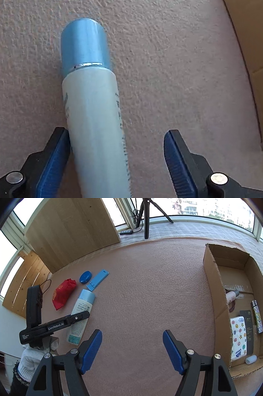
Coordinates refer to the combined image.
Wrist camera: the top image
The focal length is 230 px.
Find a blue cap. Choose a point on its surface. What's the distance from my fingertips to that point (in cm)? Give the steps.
Where the fingertips would meet: at (116, 132), depth ≈ 13.1 cm
Blue cap: at (85, 44), depth ≈ 11.7 cm
Ahead = object depth - fingertip depth = 11.7 - 13.1 = -1.4 cm
Right of the fingertips ≈ -1.6 cm
Down from the fingertips ≈ -4.9 cm
Straight-line distance = sqrt(ahead^2 + right^2 + down^2) = sqrt((-1.4)^2 + (-1.6)^2 + (-4.9)^2) = 5.3 cm
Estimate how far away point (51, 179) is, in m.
0.083
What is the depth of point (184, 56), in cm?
21.4
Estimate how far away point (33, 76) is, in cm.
13.8
